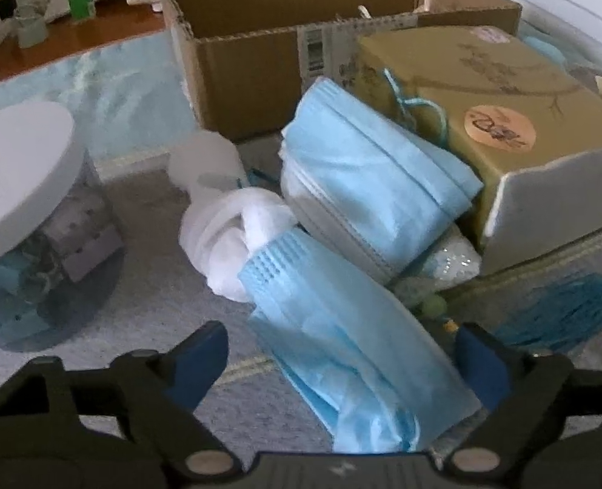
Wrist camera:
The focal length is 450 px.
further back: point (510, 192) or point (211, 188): Point (211, 188).
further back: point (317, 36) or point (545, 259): Point (317, 36).
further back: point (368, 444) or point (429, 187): Point (429, 187).
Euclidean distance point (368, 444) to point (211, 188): 12.5 centimeters.
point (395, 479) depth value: 5.7 centimeters.
